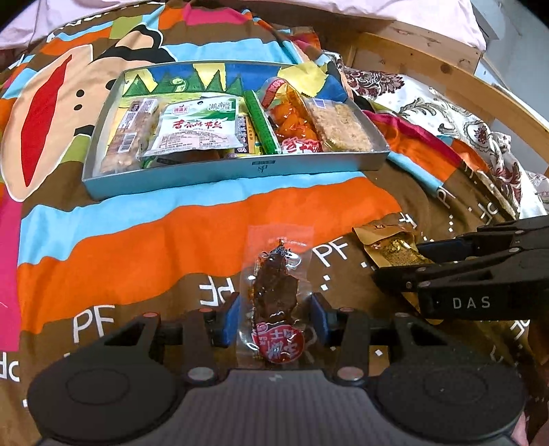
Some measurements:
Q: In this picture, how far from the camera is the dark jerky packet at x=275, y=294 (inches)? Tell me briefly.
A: Around 6.0 inches.
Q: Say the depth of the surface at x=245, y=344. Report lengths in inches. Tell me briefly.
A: Depth: 5.3 inches.
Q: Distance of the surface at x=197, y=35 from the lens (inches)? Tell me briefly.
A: About 14.1 inches.
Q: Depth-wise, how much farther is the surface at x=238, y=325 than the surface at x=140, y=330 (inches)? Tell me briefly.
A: 2.3 inches, approximately.
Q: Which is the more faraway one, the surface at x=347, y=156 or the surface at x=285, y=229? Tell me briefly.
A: the surface at x=347, y=156
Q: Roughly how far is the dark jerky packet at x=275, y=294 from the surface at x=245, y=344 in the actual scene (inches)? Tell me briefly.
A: 1.4 inches
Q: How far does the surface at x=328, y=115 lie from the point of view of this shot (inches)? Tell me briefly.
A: Roughly 12.0 inches from the viewpoint.
